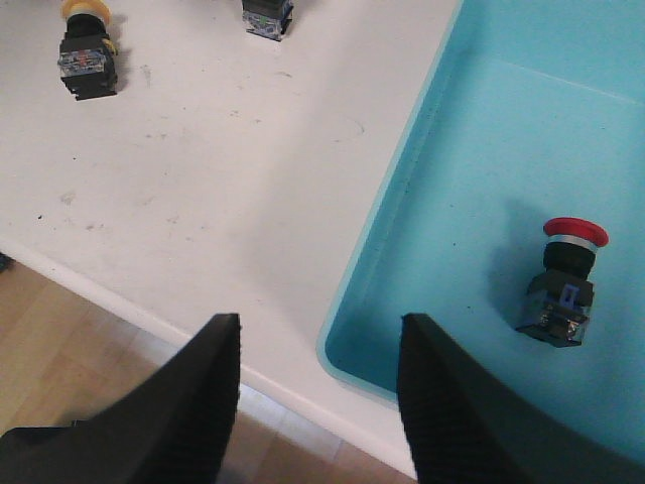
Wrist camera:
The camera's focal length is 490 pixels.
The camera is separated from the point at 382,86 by 42.2 centimetres.
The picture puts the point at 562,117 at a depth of 40.0 centimetres.
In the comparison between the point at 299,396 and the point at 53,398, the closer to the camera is the point at 299,396.
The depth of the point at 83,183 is 38.3 centimetres.
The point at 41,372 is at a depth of 109.4 centimetres.
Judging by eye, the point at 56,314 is 114.9 centimetres from the camera.
